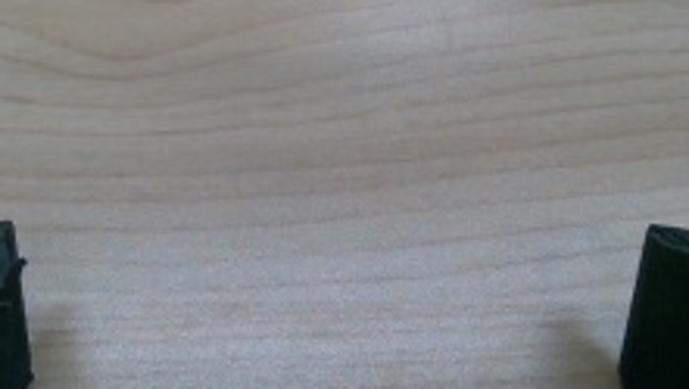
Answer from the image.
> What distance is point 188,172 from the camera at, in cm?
11.2 centimeters.
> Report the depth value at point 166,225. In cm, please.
10.6 centimeters.
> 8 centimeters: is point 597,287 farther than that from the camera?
Yes.
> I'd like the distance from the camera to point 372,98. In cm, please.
12.3 centimeters.
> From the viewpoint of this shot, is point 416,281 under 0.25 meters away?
Yes.
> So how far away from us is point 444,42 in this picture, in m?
0.131 meters.
